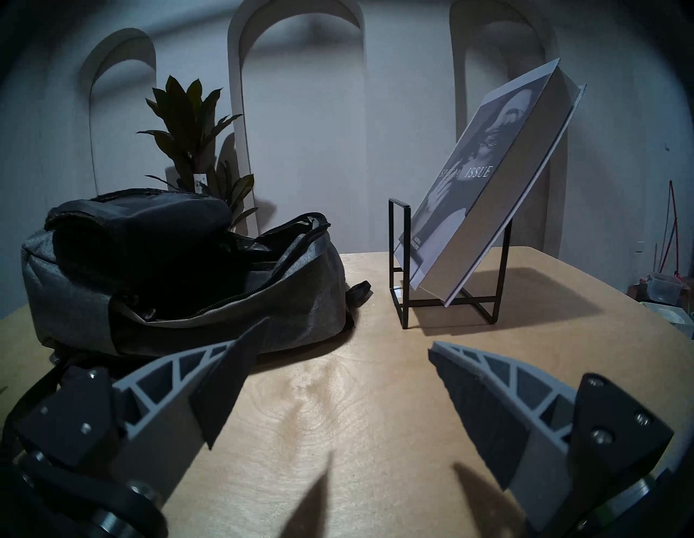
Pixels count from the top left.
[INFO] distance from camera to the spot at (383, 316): 33 cm
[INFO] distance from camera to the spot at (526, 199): 172 cm
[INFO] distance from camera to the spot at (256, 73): 151 cm
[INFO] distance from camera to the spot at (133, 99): 150 cm
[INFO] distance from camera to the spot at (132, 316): 21 cm
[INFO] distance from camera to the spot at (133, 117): 155 cm
